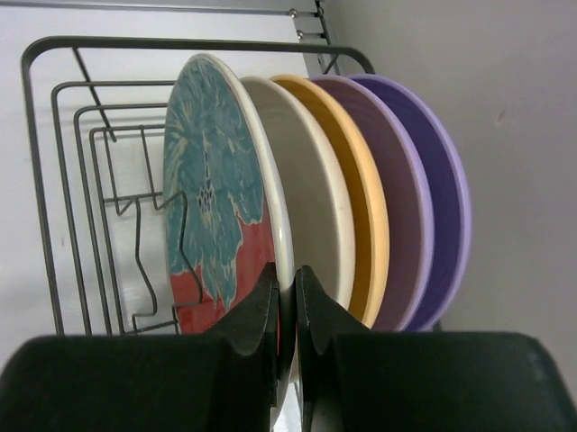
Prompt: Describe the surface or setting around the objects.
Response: The objects are on a plain white surface, with a plain grey area to the right.

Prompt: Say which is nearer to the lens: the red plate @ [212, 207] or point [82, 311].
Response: red plate @ [212, 207]

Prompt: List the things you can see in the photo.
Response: A dark wire rack, several plates in different colours, and a black gripper are in view.

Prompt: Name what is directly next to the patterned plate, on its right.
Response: A cream-coloured plate

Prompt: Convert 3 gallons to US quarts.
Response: Three gallons is 12 US quarts.

